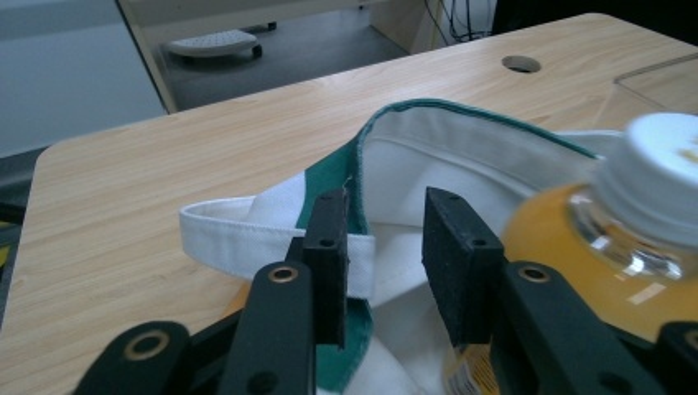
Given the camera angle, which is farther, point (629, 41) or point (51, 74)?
point (51, 74)

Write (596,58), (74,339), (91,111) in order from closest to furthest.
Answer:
(74,339)
(596,58)
(91,111)

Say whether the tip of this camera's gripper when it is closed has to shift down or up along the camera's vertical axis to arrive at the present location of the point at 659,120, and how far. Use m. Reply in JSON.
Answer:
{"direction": "up", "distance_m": 0.026}

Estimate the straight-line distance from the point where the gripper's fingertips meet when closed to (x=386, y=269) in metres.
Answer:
0.07

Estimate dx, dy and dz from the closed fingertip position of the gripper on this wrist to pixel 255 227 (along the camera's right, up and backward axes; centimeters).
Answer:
(-4.6, -0.4, -2.7)

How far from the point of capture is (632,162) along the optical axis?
0.264 feet

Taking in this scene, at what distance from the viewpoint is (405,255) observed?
176 mm

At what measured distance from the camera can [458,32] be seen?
5.716 ft

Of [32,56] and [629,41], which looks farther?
[32,56]

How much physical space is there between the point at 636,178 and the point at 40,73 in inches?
57.22

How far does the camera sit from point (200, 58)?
1.78 metres

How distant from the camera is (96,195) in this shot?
1.001 ft

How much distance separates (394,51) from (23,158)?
158.4 cm

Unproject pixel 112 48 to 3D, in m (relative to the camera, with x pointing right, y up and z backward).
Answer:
(-0.740, 0.466, -1.106)

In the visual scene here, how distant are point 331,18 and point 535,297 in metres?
2.34

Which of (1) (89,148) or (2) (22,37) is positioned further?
(2) (22,37)

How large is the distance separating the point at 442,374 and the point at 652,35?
606 mm

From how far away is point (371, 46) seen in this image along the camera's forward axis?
1853mm

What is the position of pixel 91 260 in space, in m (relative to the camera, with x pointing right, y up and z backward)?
(-0.189, -0.046, -0.259)

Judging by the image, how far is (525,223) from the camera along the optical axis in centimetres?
10.0

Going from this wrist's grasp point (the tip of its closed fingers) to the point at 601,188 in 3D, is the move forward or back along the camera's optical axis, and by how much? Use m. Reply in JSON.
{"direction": "back", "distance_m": 0.024}

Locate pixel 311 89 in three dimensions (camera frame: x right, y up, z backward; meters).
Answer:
(-0.045, 0.128, -0.423)

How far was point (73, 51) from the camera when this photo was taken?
3.512 ft

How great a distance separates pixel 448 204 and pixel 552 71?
0.45 meters

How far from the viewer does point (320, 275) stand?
76 millimetres

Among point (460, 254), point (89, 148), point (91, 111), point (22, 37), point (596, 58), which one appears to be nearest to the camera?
point (460, 254)

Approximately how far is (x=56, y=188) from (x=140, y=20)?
41.89 inches
